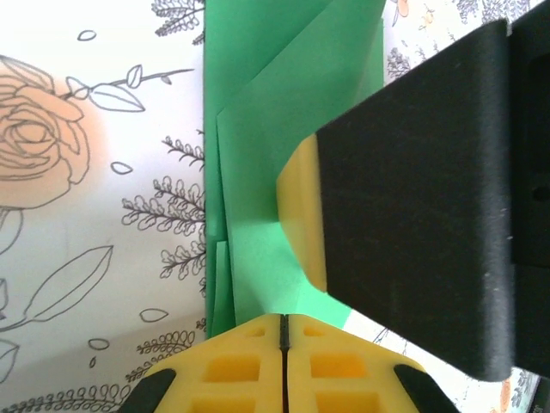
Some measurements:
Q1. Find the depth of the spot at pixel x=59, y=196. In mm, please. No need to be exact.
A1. about 71 millimetres

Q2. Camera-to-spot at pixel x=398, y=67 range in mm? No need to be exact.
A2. about 163 millimetres

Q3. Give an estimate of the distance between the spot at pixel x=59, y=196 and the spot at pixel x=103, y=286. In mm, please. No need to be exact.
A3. about 22 millimetres

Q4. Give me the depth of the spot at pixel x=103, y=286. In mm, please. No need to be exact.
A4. about 76 millimetres

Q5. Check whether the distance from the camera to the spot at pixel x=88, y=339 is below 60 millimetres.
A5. nope

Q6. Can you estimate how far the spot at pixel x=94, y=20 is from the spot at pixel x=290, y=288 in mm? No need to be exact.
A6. about 93 millimetres

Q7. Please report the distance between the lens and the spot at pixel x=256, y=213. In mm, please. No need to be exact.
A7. about 105 millimetres

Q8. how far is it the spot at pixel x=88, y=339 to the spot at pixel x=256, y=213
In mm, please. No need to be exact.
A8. about 55 millimetres

